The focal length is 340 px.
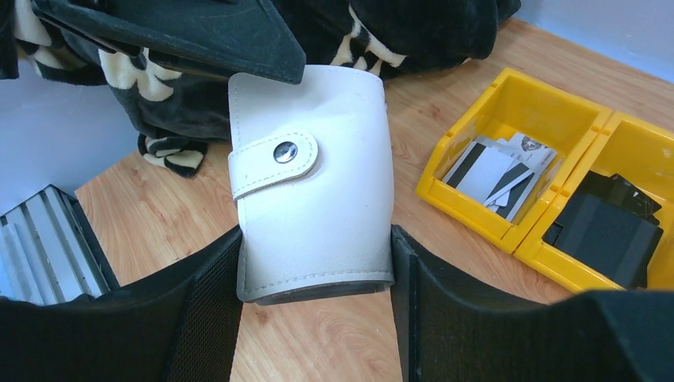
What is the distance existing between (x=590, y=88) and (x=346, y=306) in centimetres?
44.0

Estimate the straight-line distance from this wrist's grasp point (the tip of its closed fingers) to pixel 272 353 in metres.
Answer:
0.26

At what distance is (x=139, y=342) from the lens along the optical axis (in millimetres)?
63

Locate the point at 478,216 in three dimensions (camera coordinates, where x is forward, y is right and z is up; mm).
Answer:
(356, 150, -29)

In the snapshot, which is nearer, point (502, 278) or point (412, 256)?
point (412, 256)

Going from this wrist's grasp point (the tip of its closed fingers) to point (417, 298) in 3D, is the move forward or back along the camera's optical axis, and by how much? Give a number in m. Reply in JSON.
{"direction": "back", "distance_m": 0.050}

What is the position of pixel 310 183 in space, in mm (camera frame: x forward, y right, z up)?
(127, -9, 2)

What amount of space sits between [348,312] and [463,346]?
316 millimetres

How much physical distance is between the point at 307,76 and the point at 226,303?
0.313ft

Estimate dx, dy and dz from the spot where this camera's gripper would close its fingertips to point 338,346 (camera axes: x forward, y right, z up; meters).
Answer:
(0.199, 0.010, -0.141)

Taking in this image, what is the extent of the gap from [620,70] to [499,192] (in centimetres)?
28.3

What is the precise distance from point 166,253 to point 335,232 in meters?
0.38

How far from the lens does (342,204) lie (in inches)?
4.94

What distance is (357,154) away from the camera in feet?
0.44

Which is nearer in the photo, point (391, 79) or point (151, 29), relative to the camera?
point (151, 29)

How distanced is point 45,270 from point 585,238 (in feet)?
2.12

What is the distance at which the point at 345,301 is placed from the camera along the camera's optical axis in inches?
14.56

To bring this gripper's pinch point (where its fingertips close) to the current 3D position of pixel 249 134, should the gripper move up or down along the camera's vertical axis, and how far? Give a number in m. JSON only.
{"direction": "up", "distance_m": 0.041}

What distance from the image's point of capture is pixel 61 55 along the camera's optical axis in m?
0.37

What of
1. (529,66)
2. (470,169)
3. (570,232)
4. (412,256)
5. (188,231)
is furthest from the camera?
(529,66)

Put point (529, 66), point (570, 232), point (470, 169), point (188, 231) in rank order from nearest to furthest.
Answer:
point (570, 232), point (470, 169), point (188, 231), point (529, 66)

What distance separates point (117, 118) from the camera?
506 mm

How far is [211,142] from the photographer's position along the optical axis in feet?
1.64

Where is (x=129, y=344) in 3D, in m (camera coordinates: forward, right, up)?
(0.060, -0.036, -0.028)

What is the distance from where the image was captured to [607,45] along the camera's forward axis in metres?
0.49

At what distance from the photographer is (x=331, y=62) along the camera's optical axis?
1.263ft

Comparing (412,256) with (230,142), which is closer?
(412,256)
